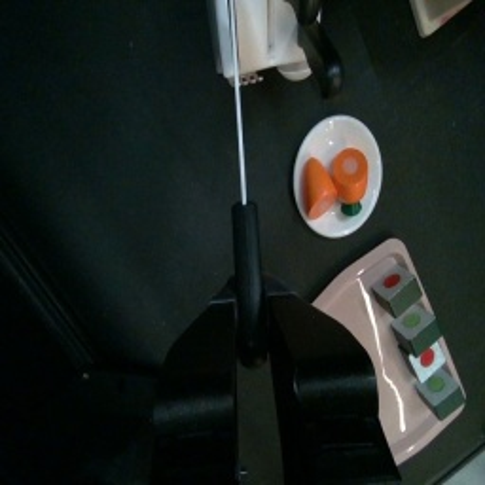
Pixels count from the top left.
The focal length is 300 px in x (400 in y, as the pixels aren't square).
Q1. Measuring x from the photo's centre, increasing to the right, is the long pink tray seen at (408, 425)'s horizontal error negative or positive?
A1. Positive

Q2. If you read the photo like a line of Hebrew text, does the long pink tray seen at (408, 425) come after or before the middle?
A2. Before

